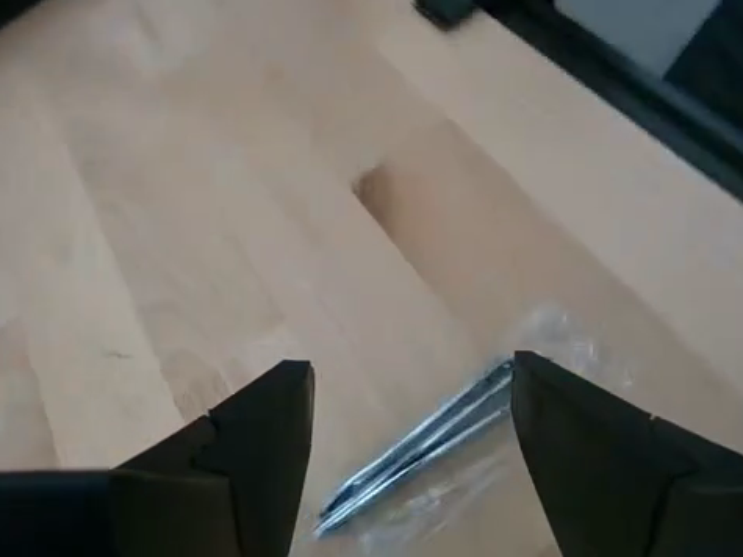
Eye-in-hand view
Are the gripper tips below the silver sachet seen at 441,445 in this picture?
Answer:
No
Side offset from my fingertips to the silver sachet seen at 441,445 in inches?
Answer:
0.5 inches right
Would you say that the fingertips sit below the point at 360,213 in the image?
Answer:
Yes
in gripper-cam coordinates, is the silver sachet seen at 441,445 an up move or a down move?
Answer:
Down
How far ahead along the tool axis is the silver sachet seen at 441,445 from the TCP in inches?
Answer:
About 1.0 inches
